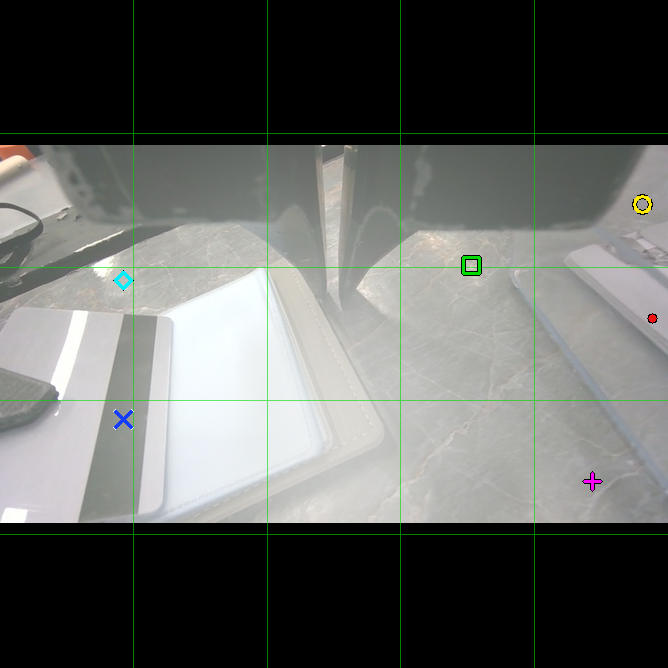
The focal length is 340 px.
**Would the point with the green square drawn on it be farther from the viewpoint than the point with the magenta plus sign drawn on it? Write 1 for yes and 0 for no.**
1

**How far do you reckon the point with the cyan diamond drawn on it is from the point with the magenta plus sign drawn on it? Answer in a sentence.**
Straight-line distance, the point with the cyan diamond drawn on it to the point with the magenta plus sign drawn on it: 24.5 cm.

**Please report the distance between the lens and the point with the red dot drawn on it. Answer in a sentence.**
The distance from the camera to the point with the red dot drawn on it is 9.8 cm.

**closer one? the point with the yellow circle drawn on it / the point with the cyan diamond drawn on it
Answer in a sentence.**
For the point with the yellow circle drawn on it versus the point with the cyan diamond drawn on it, closer to the camera is the point with the yellow circle drawn on it.

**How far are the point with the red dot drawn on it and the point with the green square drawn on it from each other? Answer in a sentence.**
Between the point with the red dot drawn on it and the point with the green square drawn on it, the distance is 6.0 cm.

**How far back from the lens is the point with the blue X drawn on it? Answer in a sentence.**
The distance from the camera to the point with the blue X drawn on it is 11.0 cm.

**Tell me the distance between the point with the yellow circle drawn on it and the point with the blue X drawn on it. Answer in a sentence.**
In the real scene, the point with the yellow circle drawn on it and the point with the blue X drawn on it are separated by 20.8 cm, point to point.

